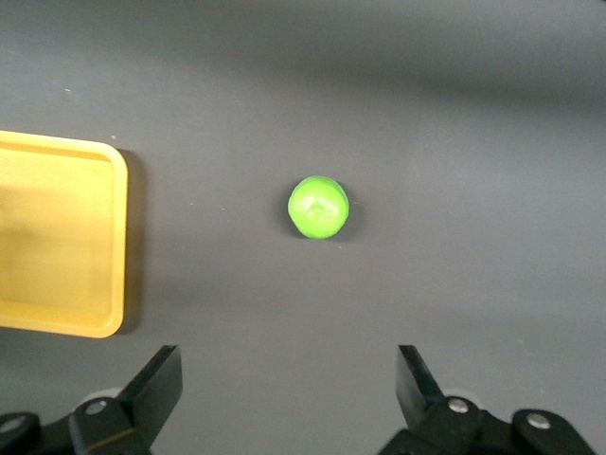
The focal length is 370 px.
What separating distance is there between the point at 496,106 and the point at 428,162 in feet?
0.36

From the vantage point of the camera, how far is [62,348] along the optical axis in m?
0.54

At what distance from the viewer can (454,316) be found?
0.51 metres

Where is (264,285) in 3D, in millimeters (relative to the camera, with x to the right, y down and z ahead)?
(-57, 79, 512)

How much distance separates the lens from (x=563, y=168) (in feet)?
1.56

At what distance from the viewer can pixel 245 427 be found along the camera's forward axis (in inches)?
21.70

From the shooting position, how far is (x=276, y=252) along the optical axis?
504mm

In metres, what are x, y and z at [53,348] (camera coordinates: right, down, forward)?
(-0.373, 0.177, 0.538)

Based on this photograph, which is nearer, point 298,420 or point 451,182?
point 451,182

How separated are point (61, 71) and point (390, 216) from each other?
1.543 feet

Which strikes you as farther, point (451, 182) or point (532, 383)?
point (532, 383)

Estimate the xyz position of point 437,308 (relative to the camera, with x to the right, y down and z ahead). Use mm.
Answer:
(185, 111, 511)

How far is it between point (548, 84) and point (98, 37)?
0.57m

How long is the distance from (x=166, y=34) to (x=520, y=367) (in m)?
0.66

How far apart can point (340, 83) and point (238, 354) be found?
39.8 centimetres

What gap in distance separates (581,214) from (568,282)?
0.09 m

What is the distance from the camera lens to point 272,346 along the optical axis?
0.53m

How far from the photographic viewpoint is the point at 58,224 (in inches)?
19.87

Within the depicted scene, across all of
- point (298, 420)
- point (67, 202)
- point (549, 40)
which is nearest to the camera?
point (549, 40)

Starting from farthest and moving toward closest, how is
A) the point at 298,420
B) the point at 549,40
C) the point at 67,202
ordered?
the point at 298,420 > the point at 67,202 > the point at 549,40

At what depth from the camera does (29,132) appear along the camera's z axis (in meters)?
0.48

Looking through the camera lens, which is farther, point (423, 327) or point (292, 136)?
point (423, 327)

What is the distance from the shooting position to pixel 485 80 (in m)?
0.46
